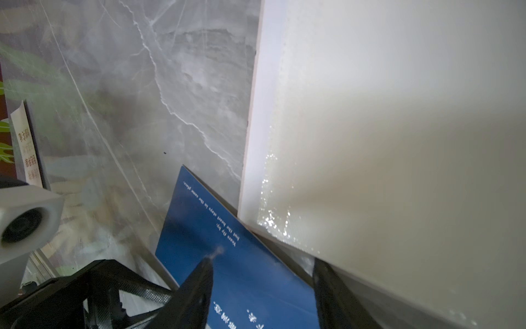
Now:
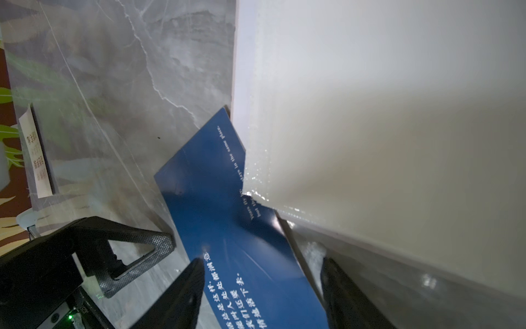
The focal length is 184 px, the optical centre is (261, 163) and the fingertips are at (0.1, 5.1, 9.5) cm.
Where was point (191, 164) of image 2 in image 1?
[200, 184]
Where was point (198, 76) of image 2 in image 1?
[212, 95]
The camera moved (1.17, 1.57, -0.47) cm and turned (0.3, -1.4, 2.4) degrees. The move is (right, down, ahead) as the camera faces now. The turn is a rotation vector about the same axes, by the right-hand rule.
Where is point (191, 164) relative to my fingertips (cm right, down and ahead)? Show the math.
Same point in image 1: (200, 184)
Lens distortion: small
Without the rotation = (200, 184) rotated by (-0.3, 1.4, -2.4) degrees = (206, 187)
Parallax in y = 187 - 164 = 23 px
Pixels from centre = 187 - 163 = 24 px
Depth = (focal length * move down - pixels from centre * move ahead) / parallax = (184 * 1.57 - 24 * (-0.47)) / 23 = (288.88 - (-11.28)) / 23 = 300.16 / 23 = 13.1 cm
Right of the camera = (x - centre x) * depth / focal length = (191 - 261) * 13.1 / 184 = -5.0 cm
Down from the camera = (y - centre y) * depth / focal length = (164 - 163) * 13.1 / 184 = 0.1 cm
From the fingertips = (right, down, depth) - fingertips = (-5.0, 0.1, 13.1) - (0.1, 5.1, 9.5) = (-5.1, -5.0, 3.6) cm
Between the fingers? no
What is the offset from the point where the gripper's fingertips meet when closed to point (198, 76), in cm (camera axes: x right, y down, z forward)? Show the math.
Same point in image 1: (212, 95)
Lens distortion: small
Without the rotation = (212, 95) rotated by (-0.3, 1.4, -2.4) degrees = (214, 99)
Parallax in y = 99 - 76 = 23 px
Pixels from centre = 99 - 163 = -64 px
Depth = (focal length * move down - pixels from centre * move ahead) / parallax = (184 * 1.57 - (-64) * (-0.47)) / 23 = (288.88 - 30.08) / 23 = 258.8 / 23 = 11.3 cm
Right of the camera ~ -3.9 cm
Down from the camera ~ -5.0 cm
From the fingertips = (right, down, depth) - fingertips = (-3.9, -5.0, 11.3) - (0.1, 5.1, 9.5) = (-4.0, -10.1, 1.8) cm
Between the fingers? no
